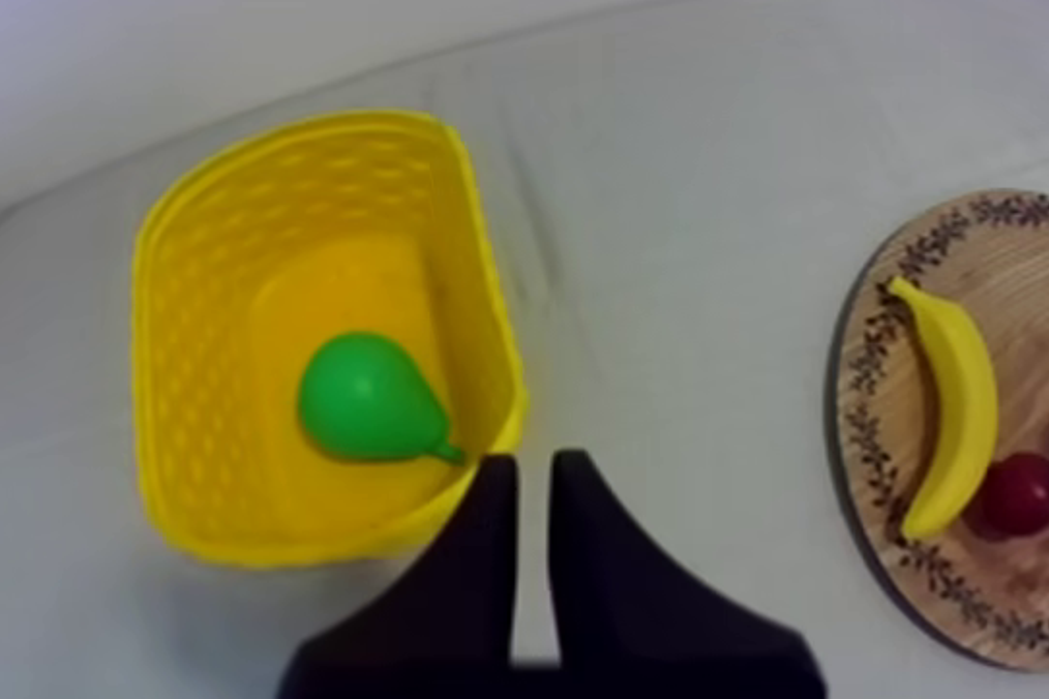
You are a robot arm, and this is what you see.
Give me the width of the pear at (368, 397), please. Approximately 7.5cm.
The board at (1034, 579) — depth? Approximately 35.7cm.
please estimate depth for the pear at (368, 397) Approximately 38.2cm.
